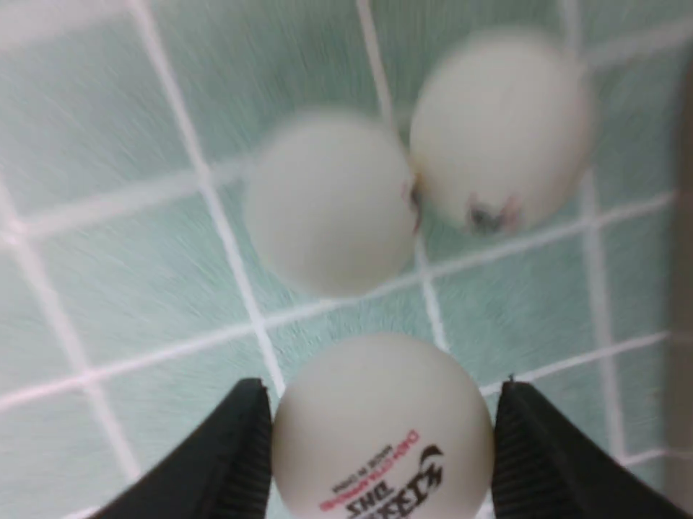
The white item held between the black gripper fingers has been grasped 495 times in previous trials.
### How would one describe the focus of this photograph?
The image is soft, with much of the scene noticeably blurred.

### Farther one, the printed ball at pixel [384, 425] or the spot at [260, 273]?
spot at [260, 273]

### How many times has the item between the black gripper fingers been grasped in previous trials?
495 times

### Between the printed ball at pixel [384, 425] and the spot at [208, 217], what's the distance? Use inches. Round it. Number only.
3

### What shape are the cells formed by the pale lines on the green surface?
Four-sided, roughly rectangular

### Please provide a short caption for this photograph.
Gripper holding a printed white ball

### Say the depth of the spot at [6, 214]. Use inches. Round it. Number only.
6

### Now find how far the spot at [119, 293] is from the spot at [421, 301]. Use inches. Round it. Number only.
3

